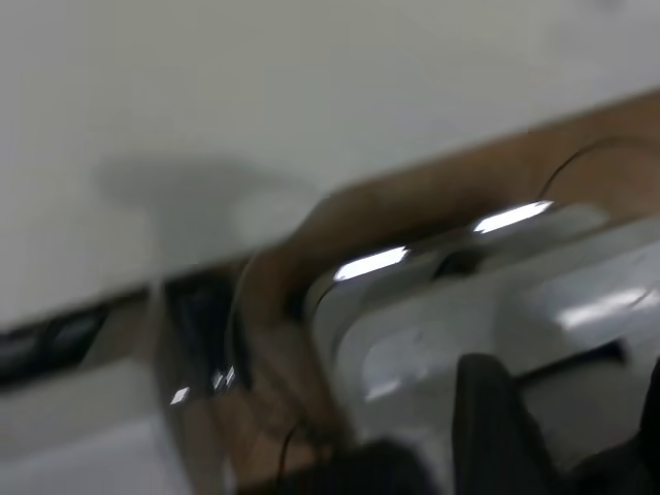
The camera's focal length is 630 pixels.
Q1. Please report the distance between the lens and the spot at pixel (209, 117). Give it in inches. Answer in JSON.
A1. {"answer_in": 16.1}

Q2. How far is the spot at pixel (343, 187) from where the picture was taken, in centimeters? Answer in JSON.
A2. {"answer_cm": 43.4}

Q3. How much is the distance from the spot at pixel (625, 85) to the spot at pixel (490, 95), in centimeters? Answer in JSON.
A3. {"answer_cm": 10.7}

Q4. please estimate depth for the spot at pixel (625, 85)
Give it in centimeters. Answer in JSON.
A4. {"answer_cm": 46.9}

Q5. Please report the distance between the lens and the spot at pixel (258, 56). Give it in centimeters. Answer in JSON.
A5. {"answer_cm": 41.1}

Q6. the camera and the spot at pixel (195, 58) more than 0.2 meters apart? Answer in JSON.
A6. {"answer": true}

